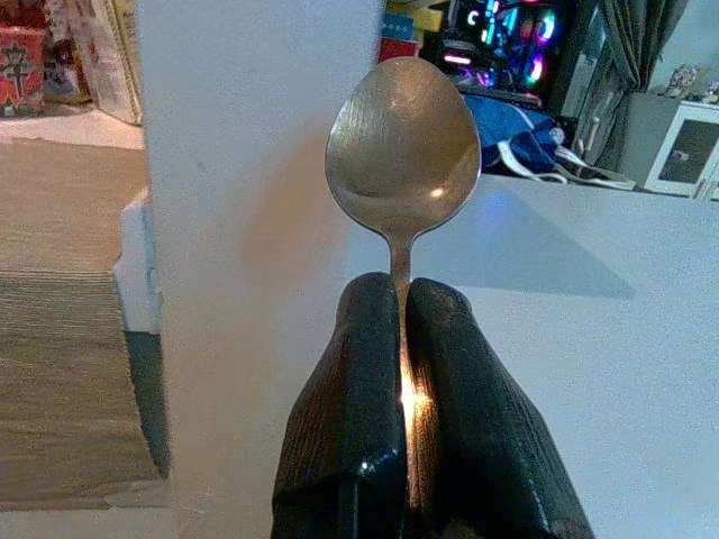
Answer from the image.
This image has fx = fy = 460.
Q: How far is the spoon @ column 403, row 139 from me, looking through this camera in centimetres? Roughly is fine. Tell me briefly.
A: It's roughly 13 cm from the lens.
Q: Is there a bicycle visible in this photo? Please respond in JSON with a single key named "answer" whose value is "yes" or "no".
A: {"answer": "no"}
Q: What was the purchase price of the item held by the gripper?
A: Cannot be determined from the photo.
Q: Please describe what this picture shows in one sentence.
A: A dark gripper holds a metal spoon upright in front of a pale surface, with colourful glowing lights, a curtain and a light-coloured cabinet in the background.
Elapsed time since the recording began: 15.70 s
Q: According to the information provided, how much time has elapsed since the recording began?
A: The elapsed time is 15.70 s.
